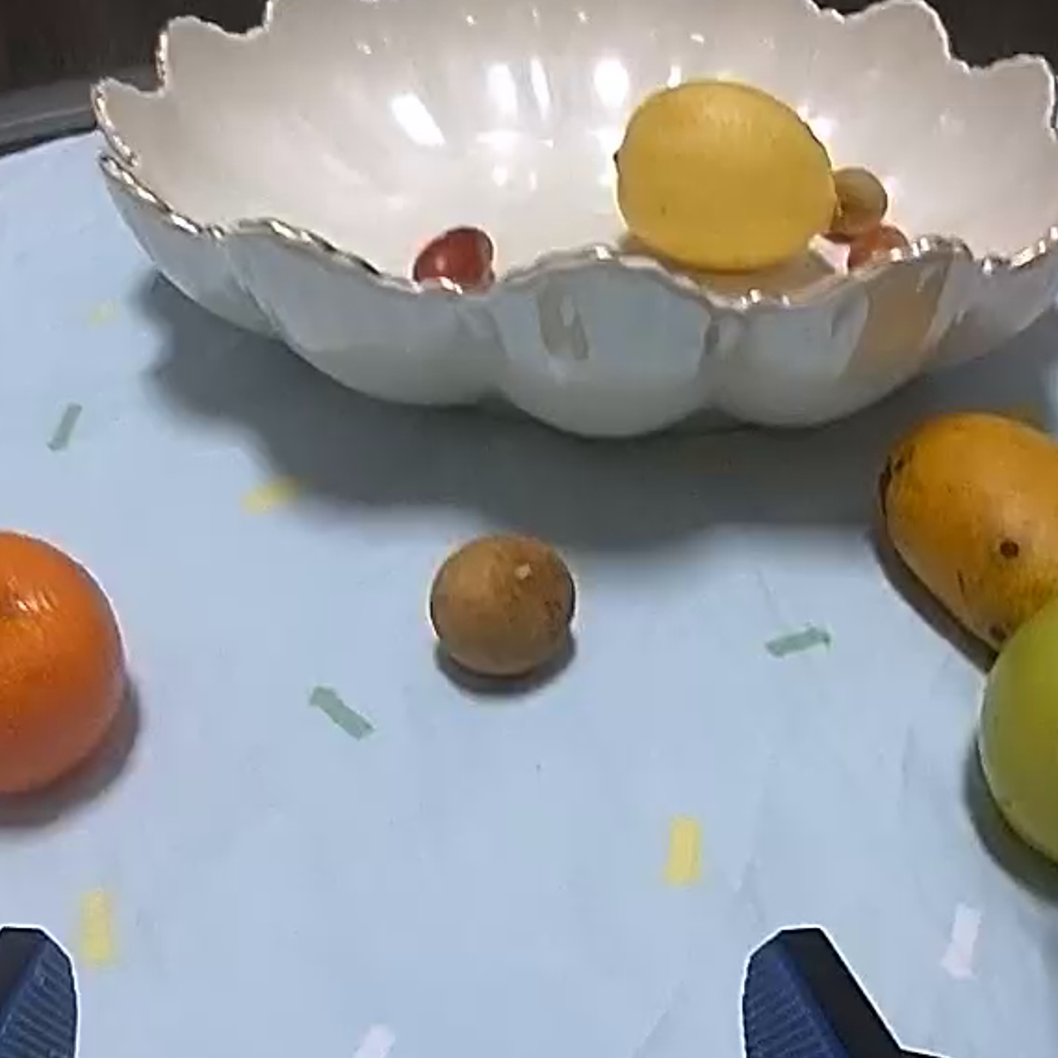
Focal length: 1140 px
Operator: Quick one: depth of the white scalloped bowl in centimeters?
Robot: Estimated at 33.9 cm.
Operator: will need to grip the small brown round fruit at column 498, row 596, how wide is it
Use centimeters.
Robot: 2.6 cm wide.
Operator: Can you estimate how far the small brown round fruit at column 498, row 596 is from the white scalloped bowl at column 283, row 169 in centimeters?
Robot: That's roughly 20.7 cm.
